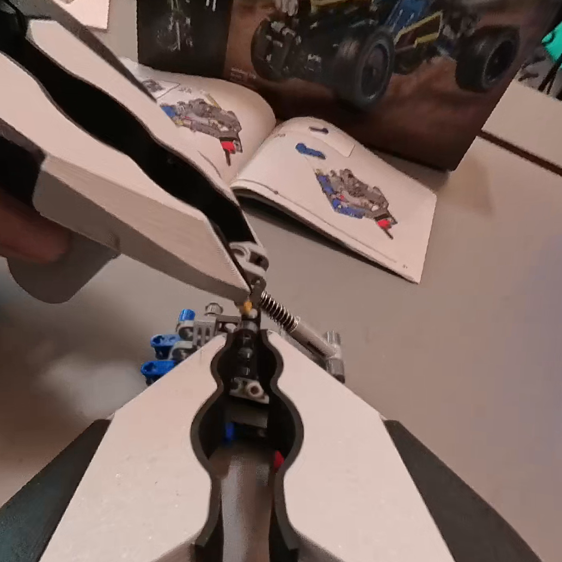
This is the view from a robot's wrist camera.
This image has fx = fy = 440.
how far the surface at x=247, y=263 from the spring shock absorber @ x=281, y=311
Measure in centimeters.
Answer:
About 2.2 centimeters apart.
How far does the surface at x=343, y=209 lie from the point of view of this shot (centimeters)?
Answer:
Somewhere near 29.9 centimeters.
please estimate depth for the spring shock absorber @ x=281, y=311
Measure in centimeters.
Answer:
Its depth is about 15.3 centimeters.
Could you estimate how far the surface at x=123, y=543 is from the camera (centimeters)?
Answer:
It's 6.0 centimeters away.
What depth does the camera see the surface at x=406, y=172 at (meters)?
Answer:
Roughly 0.369 meters.
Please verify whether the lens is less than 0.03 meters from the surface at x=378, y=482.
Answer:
nope
